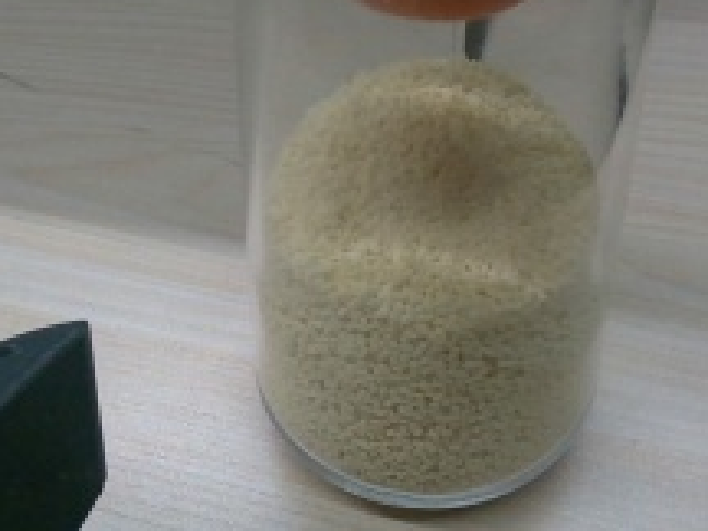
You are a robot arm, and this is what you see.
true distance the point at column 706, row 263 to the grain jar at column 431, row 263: 0.07 metres
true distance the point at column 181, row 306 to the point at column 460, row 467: 0.05 metres
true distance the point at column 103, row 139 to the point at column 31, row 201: 0.02 metres
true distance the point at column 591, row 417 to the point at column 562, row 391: 0.02 metres
